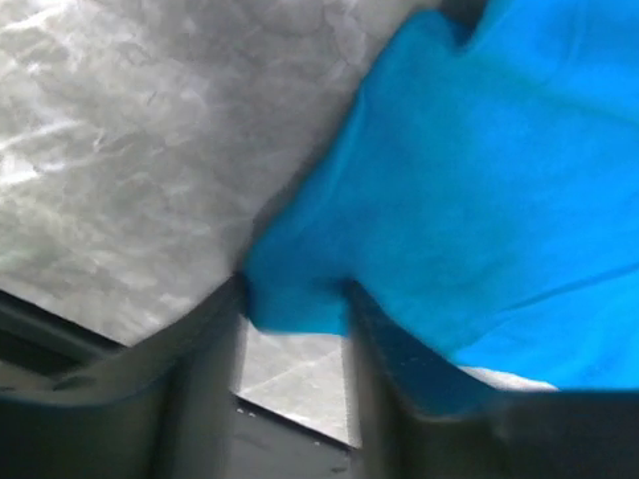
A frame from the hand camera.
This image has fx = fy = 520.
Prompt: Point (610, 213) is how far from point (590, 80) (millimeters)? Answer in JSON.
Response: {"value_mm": 48}

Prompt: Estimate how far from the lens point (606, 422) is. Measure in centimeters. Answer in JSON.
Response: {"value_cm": 3.2}

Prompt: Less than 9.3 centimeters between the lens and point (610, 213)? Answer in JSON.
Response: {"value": false}

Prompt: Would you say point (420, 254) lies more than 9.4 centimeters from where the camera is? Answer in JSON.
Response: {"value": true}

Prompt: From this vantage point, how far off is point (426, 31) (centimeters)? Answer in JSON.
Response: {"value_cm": 9.7}

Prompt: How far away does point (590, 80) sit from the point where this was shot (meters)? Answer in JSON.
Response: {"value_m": 0.105}

